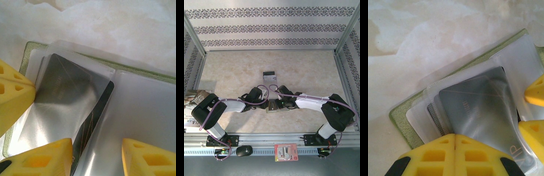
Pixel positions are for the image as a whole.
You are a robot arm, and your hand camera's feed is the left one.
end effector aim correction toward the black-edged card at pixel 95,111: 0.1 centimeters to the left, 1.4 centimeters up.
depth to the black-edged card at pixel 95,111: 10.3 centimeters.
